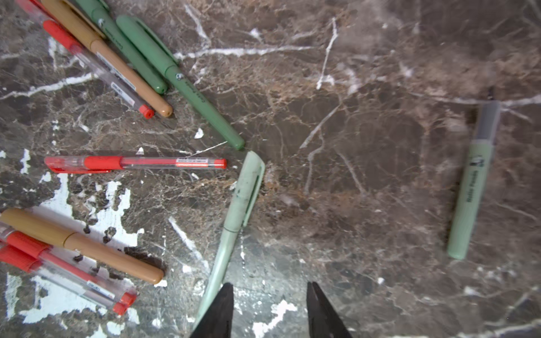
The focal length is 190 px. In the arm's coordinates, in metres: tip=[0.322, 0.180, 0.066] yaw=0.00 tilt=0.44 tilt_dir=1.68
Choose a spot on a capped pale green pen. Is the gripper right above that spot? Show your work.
Capped pale green pen: pixel (234, 231)
Spot straight below the gripper: (278, 235)
Gap right in the image ≈ -0.034 m
Gap up in the image ≈ 0.005 m
Image right, in the arm's axes = (cos(yaw), sin(yaw)) = (cos(0.00), sin(0.00)) = (1.000, 0.000)
Image up, in the arm's axes = (-sin(yaw), cos(yaw)) = (0.000, 1.000)
Move = gap right × image right + gap up × image up = -0.034 × (1.000, 0.000) + 0.005 × (0.000, 1.000) = (-0.034, 0.005) m
Target = tip + move = (0.322, 0.180) + (-0.034, 0.005) = (0.288, 0.185) m
Distance to move = √((-0.034)² + 0.005²) = 0.034 m
Lined up (within 0.02 m)? 0.034 ≥ 0.02, so no
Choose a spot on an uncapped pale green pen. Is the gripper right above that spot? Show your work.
Uncapped pale green pen: pixel (474, 181)
Spot straight below the gripper: (278, 235)
Gap right in the image ≈ 0.141 m
Gap up in the image ≈ 0.042 m
Image right, in the arm's axes = (cos(yaw), sin(yaw)) = (cos(0.00), sin(0.00)) = (1.000, 0.000)
Image up, in the arm's axes = (-sin(yaw), cos(yaw)) = (0.000, 1.000)
Move = gap right × image right + gap up × image up = 0.141 × (1.000, 0.000) + 0.042 × (0.000, 1.000) = (0.141, 0.042) m
Target = tip + move = (0.322, 0.180) + (0.141, 0.042) = (0.463, 0.222) m
Distance to move = √(0.141² + 0.042²) = 0.147 m
Lined up (within 0.02 m)? 0.147 ≥ 0.02, so no
